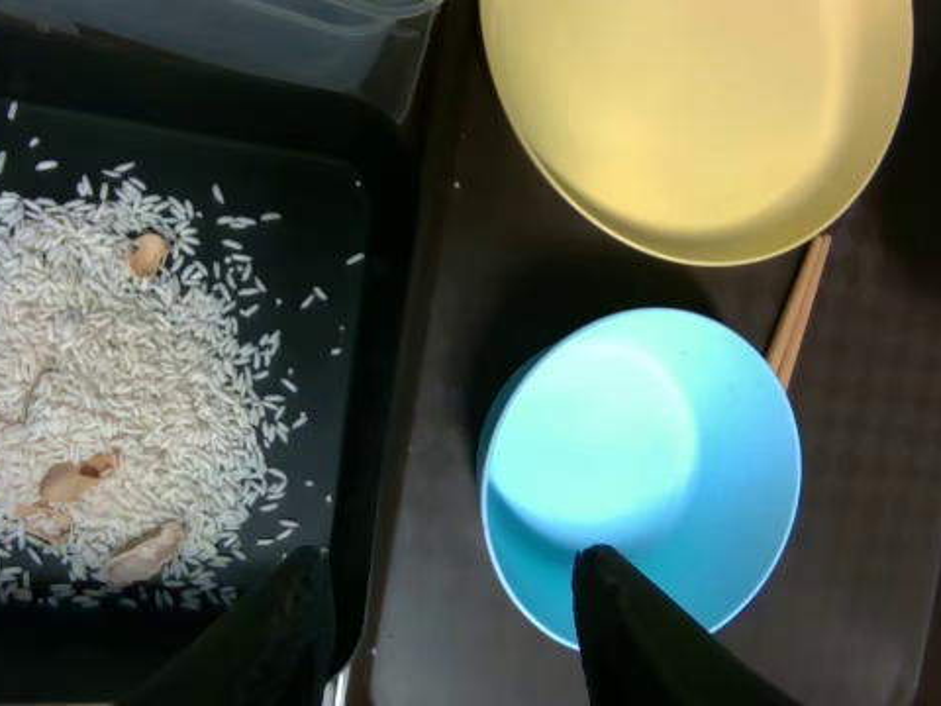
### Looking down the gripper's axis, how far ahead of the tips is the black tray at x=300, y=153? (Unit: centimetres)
approximately 16.0 centimetres

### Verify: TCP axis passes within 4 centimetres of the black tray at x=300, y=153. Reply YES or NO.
NO

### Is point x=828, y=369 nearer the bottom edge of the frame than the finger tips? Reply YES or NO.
NO

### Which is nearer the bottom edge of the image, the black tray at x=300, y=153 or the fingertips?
the fingertips

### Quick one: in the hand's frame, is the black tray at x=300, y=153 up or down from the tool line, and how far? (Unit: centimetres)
up 3.7 centimetres

